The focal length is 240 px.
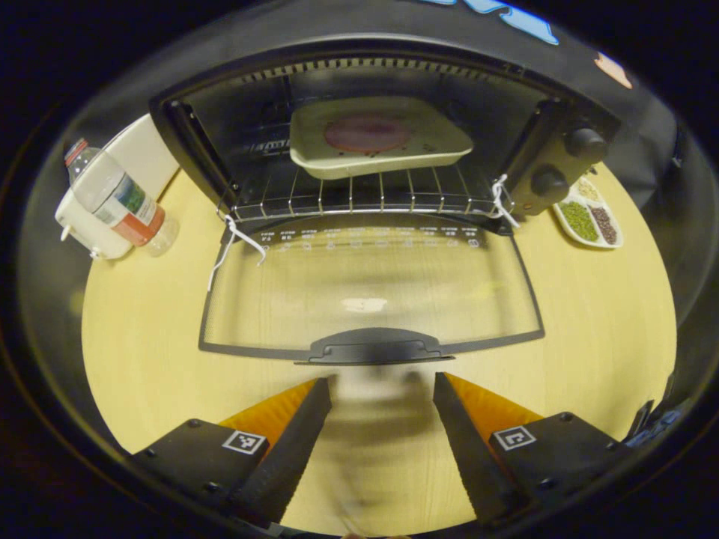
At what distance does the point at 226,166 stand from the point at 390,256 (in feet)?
0.59

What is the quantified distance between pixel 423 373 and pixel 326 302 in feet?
0.35

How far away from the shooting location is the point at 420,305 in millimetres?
197

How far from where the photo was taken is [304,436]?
86 mm

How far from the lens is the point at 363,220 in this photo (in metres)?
0.23

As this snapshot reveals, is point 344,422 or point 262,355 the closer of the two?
point 344,422

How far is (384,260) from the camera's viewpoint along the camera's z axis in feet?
0.71

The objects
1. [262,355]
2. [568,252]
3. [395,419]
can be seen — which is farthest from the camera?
[568,252]

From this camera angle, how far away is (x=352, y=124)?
0.20 meters

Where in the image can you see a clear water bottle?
(113,198)

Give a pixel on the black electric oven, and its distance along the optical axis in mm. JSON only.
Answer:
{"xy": [554, 161], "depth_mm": 126}

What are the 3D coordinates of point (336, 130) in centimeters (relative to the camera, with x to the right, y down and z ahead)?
(-2.4, -15.3, 19.6)

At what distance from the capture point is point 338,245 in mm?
224

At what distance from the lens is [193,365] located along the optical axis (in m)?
0.18

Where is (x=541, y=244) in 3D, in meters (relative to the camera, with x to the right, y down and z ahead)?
(0.209, -0.034, 0.217)

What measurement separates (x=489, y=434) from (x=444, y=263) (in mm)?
173

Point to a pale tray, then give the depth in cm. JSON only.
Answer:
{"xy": [375, 142], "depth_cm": 18.6}

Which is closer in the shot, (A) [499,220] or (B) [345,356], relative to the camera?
(B) [345,356]

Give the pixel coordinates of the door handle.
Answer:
(375, 346)

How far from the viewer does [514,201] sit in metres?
0.19

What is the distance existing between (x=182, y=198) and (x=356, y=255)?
0.959 feet

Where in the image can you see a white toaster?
(135,150)
